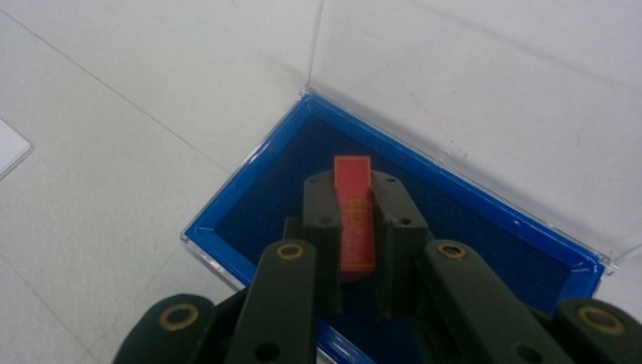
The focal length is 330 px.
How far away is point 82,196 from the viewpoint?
158mm

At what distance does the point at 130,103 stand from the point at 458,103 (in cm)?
17.1

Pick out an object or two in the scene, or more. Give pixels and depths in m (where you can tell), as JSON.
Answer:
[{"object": "clear lid", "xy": [483, 106]}, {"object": "blue box", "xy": [250, 200], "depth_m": 0.134}, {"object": "small red block", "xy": [353, 211], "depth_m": 0.094}]

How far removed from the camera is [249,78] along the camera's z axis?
178 millimetres

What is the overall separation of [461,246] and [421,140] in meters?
0.091

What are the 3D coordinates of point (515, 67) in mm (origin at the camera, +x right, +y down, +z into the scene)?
(100, -58, 168)

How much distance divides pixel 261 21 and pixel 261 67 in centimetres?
3.4

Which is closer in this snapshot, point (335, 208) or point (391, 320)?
point (335, 208)

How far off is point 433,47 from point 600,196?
0.105 metres

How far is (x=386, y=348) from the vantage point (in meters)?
0.110

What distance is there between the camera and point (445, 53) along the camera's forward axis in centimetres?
17.4

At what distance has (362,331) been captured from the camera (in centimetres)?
11.2

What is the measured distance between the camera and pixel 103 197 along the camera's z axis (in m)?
0.157

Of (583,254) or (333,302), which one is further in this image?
(583,254)

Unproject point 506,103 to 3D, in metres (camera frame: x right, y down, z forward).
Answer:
(0.091, -0.038, 0.160)

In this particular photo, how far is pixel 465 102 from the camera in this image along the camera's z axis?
0.162 metres

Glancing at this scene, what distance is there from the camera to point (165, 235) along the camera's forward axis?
0.483ft
